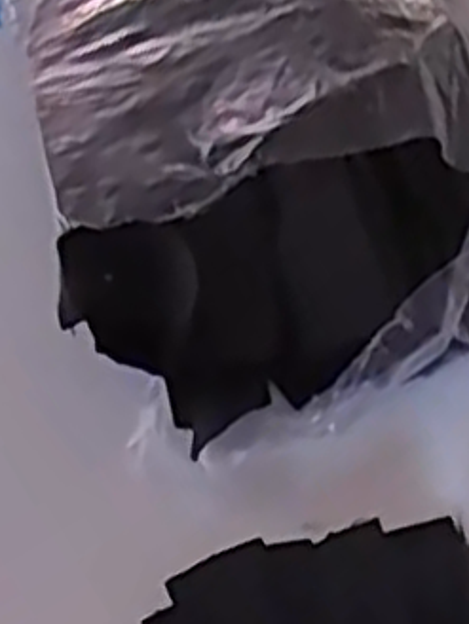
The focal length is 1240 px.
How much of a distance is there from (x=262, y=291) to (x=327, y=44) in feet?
0.308

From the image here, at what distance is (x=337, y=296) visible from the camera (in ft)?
1.276

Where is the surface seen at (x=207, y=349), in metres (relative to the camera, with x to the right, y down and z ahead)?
(-0.008, 0.012, 0.382)

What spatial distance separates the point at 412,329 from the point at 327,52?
4.23 inches

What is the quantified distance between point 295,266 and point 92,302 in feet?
0.208

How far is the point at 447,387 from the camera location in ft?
1.254

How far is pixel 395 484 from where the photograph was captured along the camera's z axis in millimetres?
373

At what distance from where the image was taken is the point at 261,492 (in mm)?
373

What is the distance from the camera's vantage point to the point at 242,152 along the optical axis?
1.316ft

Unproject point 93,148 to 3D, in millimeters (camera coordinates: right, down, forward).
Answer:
(-45, -51, 415)

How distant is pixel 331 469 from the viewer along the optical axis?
14.76 inches

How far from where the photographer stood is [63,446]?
2.021ft

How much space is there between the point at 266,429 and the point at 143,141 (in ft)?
0.341

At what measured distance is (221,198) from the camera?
15.59 inches

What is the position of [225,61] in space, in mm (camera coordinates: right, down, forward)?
(-3, -82, 430)

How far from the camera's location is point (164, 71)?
43.3 centimetres
